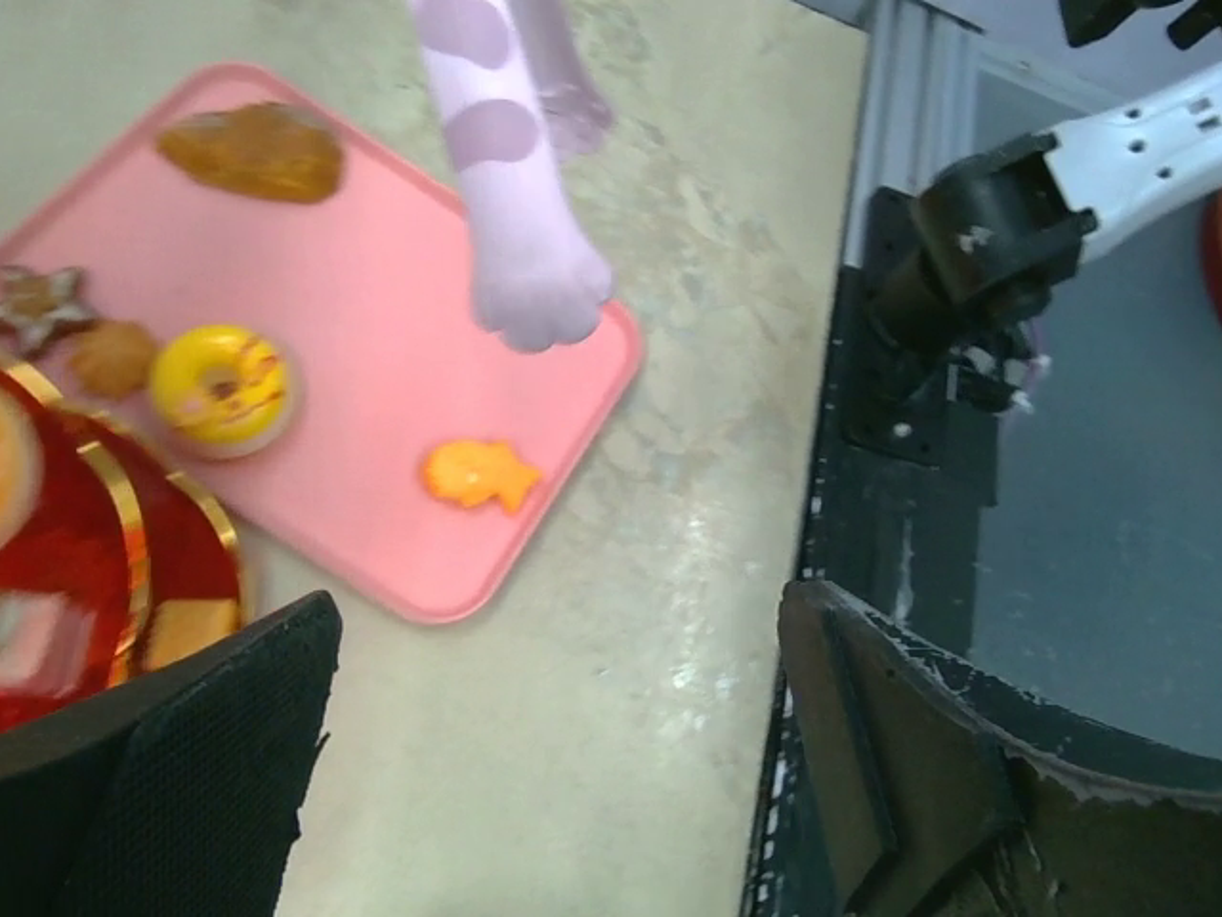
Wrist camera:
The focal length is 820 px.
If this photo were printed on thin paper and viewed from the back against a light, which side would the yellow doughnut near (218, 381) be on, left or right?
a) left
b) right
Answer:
b) right
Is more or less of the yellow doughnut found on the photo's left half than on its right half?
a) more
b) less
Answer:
a) more
